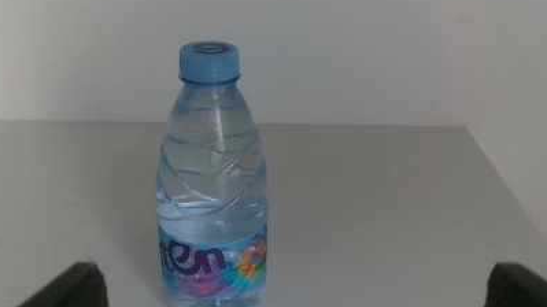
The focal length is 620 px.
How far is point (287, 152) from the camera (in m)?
0.60
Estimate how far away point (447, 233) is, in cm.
47.7
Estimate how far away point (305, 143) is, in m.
0.62
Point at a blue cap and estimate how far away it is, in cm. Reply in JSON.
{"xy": [209, 56], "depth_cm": 32.0}
